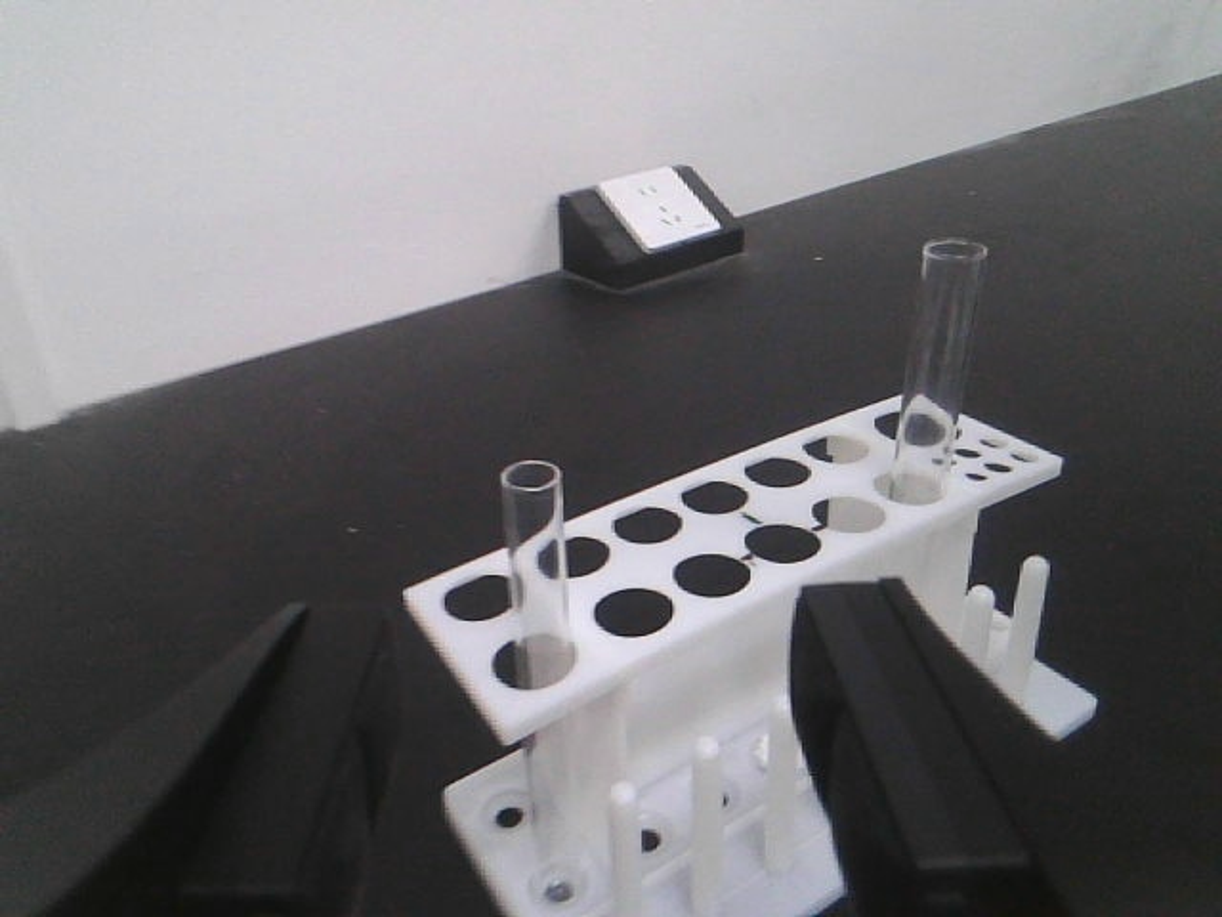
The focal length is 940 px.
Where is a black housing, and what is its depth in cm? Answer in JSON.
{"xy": [629, 262], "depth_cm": 78.6}
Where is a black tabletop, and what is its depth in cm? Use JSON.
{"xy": [287, 476], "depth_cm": 54.9}
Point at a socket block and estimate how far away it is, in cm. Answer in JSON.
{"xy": [650, 218], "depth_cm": 81.7}
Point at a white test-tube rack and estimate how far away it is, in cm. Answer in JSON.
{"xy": [669, 661], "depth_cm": 26.3}
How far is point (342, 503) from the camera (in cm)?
51.9
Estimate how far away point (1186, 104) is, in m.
1.30
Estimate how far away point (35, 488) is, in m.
0.56
